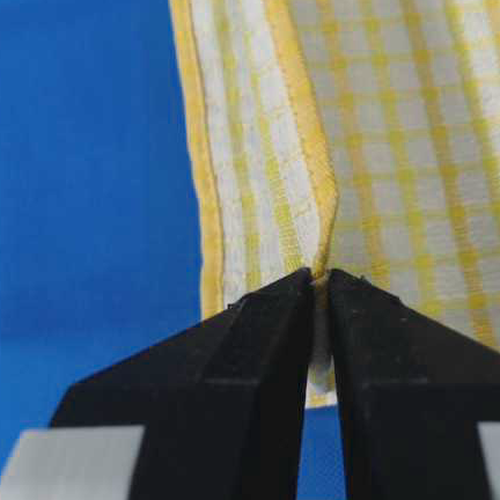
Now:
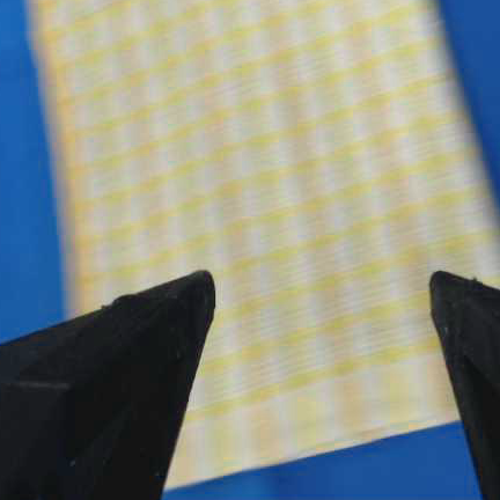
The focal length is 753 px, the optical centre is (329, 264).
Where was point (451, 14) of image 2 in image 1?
out of view
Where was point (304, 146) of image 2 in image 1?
[443, 81]
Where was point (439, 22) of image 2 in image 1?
out of view
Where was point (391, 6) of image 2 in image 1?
out of view
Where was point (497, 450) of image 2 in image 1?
on the gripper
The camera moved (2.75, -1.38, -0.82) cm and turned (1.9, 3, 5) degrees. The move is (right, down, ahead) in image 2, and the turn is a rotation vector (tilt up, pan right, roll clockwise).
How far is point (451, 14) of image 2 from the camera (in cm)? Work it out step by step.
Match in image 1: out of view, so can't triangulate
Depth by eye ≈ 25.5 cm
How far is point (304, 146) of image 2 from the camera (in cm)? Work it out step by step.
Match in image 1: (443, 81)
Lens distortion: small
Corrected for the turn = (443, 81) rotated by (-1.9, -3, -5) degrees = (387, 101)
Parallax in x = 387 − 304 = 83 px
Pixels from centre = 387 − 329 = 58 px
Depth = (focal length × move right − pixels from centre × move ahead) ÷ parallax = (753 × 2.75 − 58 × (-0.82)) ÷ 83 = (2070.75 − (-47.56)) ÷ 83 = 2118.31 ÷ 83 = 25.5 cm
